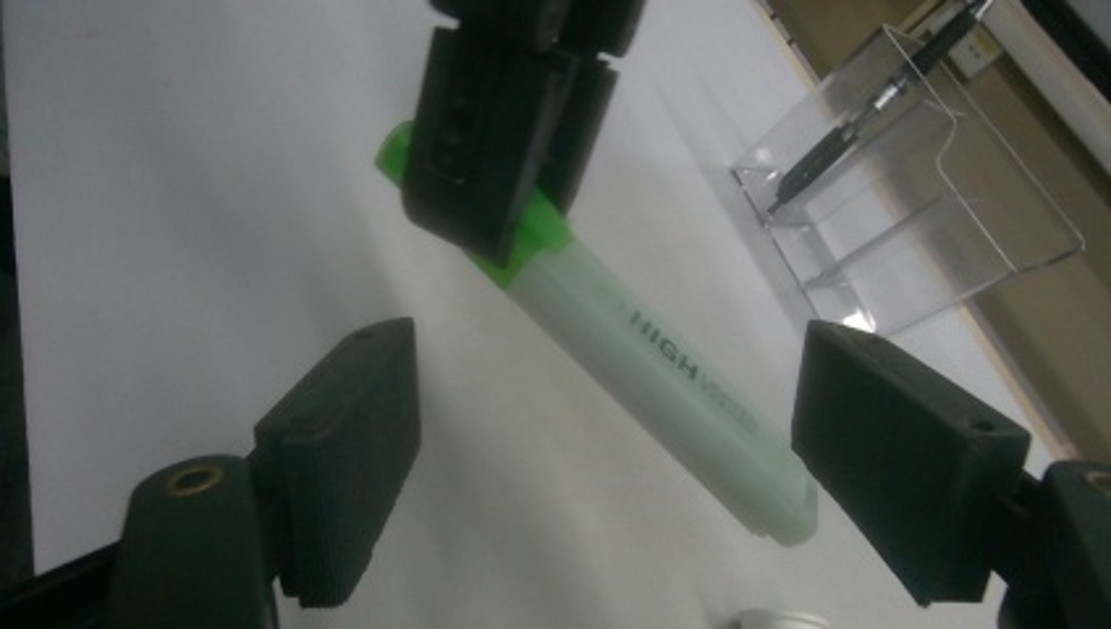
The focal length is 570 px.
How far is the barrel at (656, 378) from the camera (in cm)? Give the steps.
True size: about 2.0 cm
Edge pixels: (627, 410), (690, 344)
Apparent size = sqrt((690 - 627)^2 + (410 - 344)^2) = 91 px
Distance = focal length * true size / apparent size = 570 * 2.0 / 91 = 12.5 cm
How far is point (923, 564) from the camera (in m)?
0.07
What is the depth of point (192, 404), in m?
0.13
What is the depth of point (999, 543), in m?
0.07
